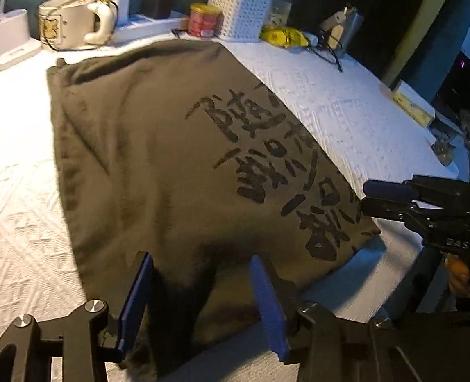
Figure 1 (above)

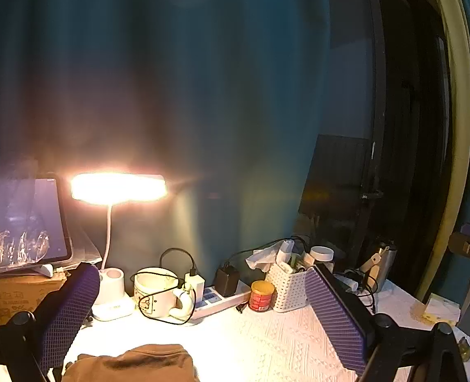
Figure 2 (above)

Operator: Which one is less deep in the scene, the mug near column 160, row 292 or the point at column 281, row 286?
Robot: The mug near column 160, row 292
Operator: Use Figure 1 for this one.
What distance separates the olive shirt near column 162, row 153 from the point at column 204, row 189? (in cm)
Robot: 4.6 centimetres
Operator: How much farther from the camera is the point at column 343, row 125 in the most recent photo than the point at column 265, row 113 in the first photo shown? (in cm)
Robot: 46.5 centimetres
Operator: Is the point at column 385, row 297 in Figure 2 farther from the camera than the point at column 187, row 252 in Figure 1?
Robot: Yes
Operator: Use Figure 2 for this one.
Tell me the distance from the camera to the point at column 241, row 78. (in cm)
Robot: 42.0 centimetres
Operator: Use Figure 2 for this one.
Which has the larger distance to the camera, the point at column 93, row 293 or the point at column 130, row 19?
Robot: The point at column 130, row 19
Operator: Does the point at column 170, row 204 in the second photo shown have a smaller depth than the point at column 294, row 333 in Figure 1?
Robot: No
